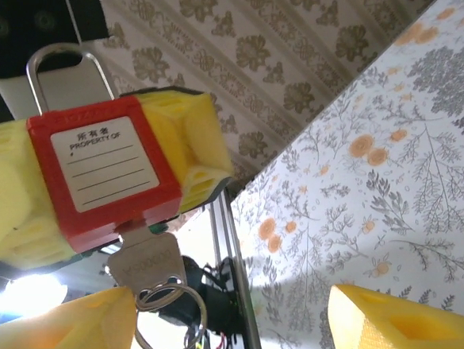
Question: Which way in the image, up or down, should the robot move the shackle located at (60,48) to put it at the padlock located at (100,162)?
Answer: down

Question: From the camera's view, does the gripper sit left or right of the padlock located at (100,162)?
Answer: right

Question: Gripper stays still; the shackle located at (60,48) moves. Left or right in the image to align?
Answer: right

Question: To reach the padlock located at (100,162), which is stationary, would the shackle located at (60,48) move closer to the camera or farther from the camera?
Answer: closer

